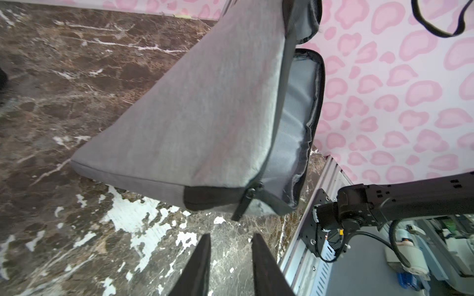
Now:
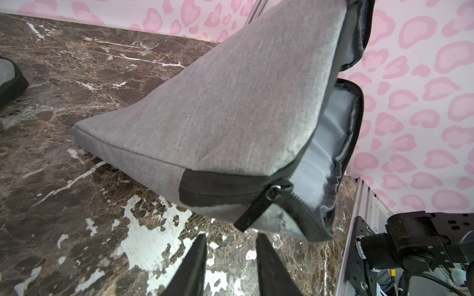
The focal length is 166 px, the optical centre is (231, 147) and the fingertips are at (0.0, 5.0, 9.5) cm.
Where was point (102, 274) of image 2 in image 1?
[93, 235]
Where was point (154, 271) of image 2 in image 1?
[136, 232]
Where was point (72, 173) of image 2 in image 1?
[60, 157]
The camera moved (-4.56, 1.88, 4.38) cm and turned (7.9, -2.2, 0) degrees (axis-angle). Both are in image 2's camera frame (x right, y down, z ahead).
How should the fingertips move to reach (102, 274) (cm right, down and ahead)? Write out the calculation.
In image 1: (93, 235)
Lens distortion: small
Without the rotation = (93, 235) rotated by (-7.9, 2.2, 0) degrees = (92, 263)
Disparity in y = 263 - 274 = -11 px
Pixels from centre = 263 - 147 = 116 px
Depth = (focal length * move down - pixels from centre * move ahead) / disparity = (166 * 1.88 - 116 * 4.38) / (-11) = (312.08 - 508.08) / (-11) = -196 / (-11) = 17.8 cm
Right of the camera ~ -13.9 cm
Down from the camera ~ 12.8 cm
Offset = (right, down, depth) - fingertips = (-13.9, 12.8, 17.8) - (0.0, 5.0, 9.5) = (-13.9, 7.8, 8.3) cm
Between the fingers? no
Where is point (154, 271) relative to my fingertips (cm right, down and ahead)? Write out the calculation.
In image 1: (136, 232)
Lens distortion: small
Without the rotation = (136, 232) rotated by (-7.9, 2.2, 0) degrees = (137, 261)
Disparity in x = 137 - 154 = -17 px
Pixels from centre = 137 - 231 = -94 px
Depth = (focal length * move right - pixels from centre * move ahead) / disparity = (166 * (-4.56) - (-94) * 4.38) / (-17) = (-756.96 - (-411.72)) / (-17) = -345.24 / (-17) = 20.3 cm
Right of the camera ~ -9.4 cm
Down from the camera ~ 14.2 cm
Offset = (right, down, depth) - fingertips = (-9.4, 14.2, 20.3) - (0.0, 5.0, 9.5) = (-9.4, 9.2, 10.8) cm
Between the fingers? no
